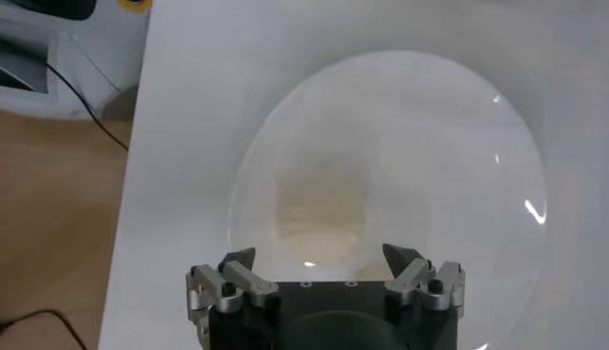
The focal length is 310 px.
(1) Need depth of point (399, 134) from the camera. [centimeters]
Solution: 29.6 centimeters
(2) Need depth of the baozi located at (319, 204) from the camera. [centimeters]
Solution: 28.5 centimeters
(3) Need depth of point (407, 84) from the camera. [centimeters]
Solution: 27.9 centimeters
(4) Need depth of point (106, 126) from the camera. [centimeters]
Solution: 94.7 centimeters
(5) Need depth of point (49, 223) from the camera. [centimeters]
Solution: 94.4 centimeters
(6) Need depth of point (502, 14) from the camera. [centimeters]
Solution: 31.6 centimeters
